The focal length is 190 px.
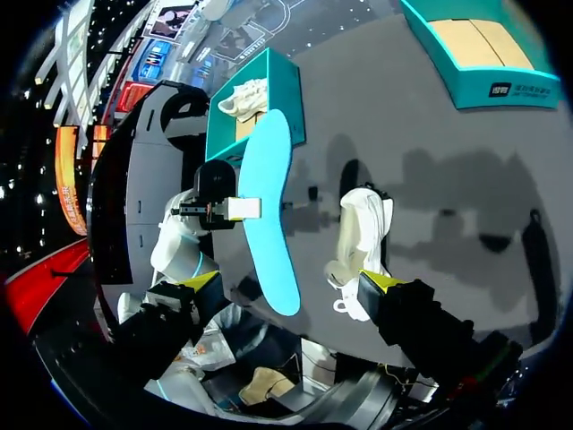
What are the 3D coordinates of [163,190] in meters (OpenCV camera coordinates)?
(-1.642, -0.211, 2.055)

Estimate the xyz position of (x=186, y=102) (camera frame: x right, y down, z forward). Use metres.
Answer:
(-1.569, -1.573, 2.243)

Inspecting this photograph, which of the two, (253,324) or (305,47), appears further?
(253,324)

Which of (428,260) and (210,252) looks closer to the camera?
(428,260)

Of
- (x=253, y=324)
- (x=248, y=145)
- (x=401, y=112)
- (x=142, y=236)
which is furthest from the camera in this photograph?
(x=142, y=236)

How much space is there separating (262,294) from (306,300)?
0.690 ft

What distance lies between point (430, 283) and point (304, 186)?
15.78 inches

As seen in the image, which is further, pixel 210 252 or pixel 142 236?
pixel 210 252

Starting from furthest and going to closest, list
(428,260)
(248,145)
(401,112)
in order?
(401,112), (428,260), (248,145)

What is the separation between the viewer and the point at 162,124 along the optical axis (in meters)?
1.990

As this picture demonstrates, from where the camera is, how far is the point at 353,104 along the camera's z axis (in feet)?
1.342

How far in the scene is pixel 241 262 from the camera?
29.21 inches

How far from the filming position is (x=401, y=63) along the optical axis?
30.5 centimetres

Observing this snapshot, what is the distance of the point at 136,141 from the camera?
5.672ft

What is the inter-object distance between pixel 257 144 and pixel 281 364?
90.97 inches

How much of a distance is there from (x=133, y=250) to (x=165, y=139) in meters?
1.507

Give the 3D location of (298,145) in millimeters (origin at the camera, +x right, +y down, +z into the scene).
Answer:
(23, -177, 531)

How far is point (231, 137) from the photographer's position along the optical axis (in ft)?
2.423

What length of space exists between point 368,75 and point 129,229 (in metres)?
2.567

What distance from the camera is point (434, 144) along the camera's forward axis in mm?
289

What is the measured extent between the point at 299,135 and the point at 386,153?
237 mm

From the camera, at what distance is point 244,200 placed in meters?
0.207

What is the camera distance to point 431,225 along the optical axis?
301 millimetres
